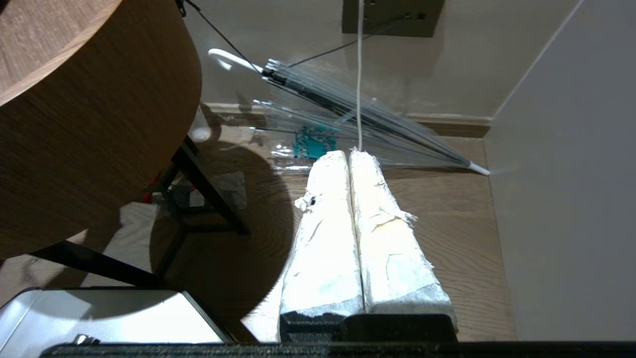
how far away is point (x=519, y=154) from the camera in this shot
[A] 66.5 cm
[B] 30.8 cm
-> [A] 66.5 cm
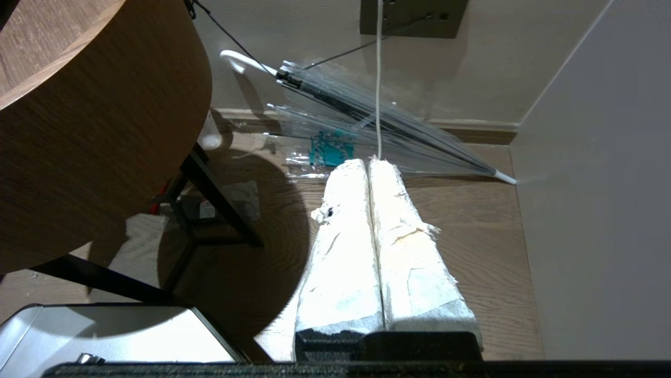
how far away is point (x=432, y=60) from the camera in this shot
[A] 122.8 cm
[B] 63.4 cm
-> [B] 63.4 cm
